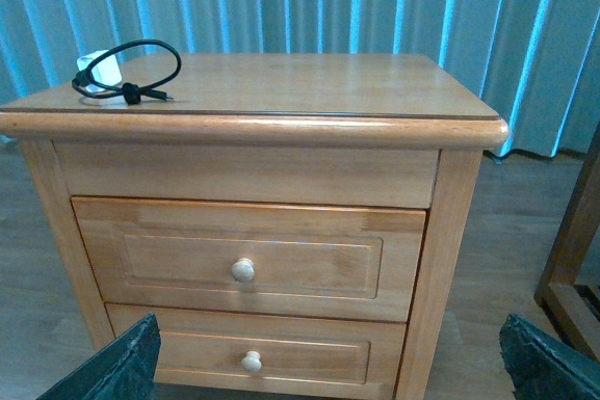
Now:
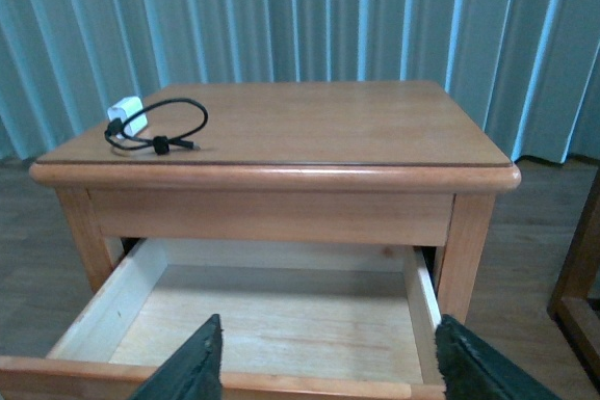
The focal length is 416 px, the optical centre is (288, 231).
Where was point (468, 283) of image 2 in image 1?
[453, 249]
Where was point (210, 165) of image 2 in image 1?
[183, 115]
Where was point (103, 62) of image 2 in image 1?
[90, 43]
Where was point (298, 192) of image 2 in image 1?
[276, 146]
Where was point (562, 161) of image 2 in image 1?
[551, 155]
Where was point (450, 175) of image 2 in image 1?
[436, 127]
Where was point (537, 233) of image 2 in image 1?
[525, 223]
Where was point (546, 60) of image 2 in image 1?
[538, 52]
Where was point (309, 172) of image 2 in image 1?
[287, 123]
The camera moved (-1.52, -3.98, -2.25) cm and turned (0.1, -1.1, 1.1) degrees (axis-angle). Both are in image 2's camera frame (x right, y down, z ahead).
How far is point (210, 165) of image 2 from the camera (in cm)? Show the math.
In image 1: (183, 115)
Lens distortion: small
Corrected for the turn = (183, 115) rotated by (-0.1, 1.1, -1.1) degrees = (189, 118)
Shift in y = 118 - 165 = -47 px
Pixels from centre = 118 - 231 = -113 px
Depth = (focal length · move down - pixels from centre · move ahead) / shift = (416 · (-3.98) - (-113) · (-2.25)) / (-47) = (-1655.68 - 254.25) / (-47) = -1909.93 / (-47) = 40.6 cm
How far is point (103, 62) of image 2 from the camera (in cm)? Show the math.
In image 1: (90, 43)
Lens distortion: small
Corrected for the turn = (90, 43) rotated by (-0.1, 1.1, -1.1) degrees = (96, 49)
Shift in y = 49 - 62 = -13 px
Pixels from centre = 49 - 231 = -182 px
Depth = (focal length · move down - pixels from centre · move ahead) / shift = (416 · (-3.98) - (-182) · (-2.25)) / (-13) = (-1655.68 - 409.5) / (-13) = -2065.18 / (-13) = 158.9 cm
